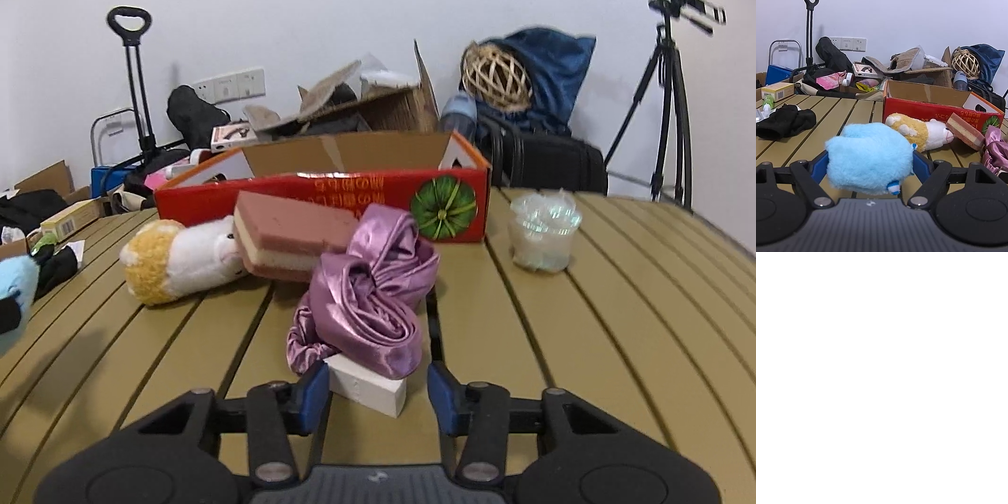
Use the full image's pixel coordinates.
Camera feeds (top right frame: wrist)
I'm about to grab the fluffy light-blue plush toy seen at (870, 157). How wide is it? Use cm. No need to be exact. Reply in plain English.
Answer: The width of the fluffy light-blue plush toy seen at (870, 157) is 7 centimeters.
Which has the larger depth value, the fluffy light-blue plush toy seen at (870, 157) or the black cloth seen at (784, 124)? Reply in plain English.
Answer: From the camera's viewpoint, the farther of the fluffy light-blue plush toy seen at (870, 157) and the black cloth seen at (784, 124) is the black cloth.
